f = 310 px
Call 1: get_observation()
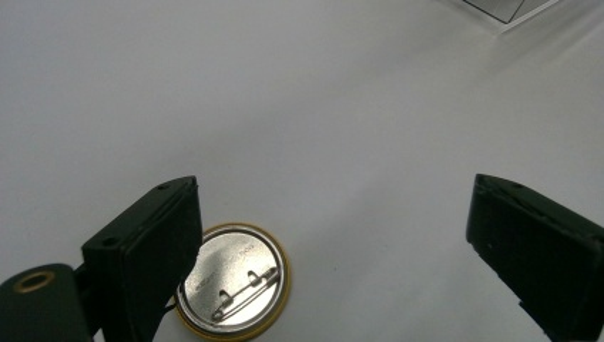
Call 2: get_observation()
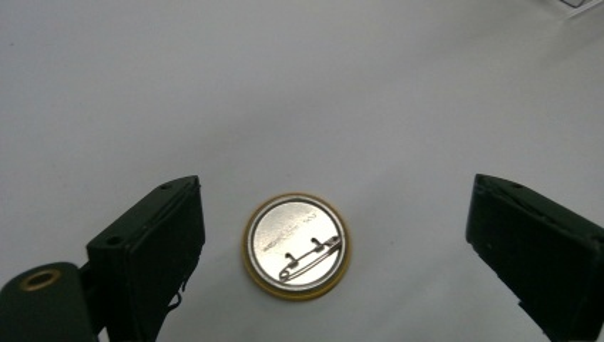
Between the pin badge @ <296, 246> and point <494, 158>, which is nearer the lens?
The pin badge @ <296, 246>.
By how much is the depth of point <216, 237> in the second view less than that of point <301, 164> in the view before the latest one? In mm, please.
23 mm.
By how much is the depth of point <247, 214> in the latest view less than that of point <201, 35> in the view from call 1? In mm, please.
70 mm.
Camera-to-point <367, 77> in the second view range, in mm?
Approx. 187 mm.
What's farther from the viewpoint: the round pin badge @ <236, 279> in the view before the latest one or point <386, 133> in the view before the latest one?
Point <386, 133> in the view before the latest one.
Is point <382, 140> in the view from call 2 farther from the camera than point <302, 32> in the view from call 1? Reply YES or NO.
NO.
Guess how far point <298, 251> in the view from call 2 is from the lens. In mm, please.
Approx. 130 mm.
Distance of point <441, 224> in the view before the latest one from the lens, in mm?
Approx. 143 mm.
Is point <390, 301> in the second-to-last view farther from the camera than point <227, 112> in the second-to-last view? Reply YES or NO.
NO.
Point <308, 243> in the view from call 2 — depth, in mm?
Approx. 132 mm.
